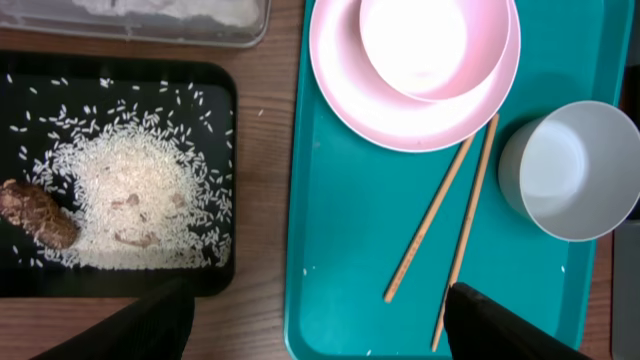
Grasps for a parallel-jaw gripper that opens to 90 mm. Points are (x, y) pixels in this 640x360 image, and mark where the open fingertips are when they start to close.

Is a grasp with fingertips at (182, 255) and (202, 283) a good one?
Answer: No

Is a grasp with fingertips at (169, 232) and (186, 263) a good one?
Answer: No

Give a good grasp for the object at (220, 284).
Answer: [[209, 263], [226, 292]]

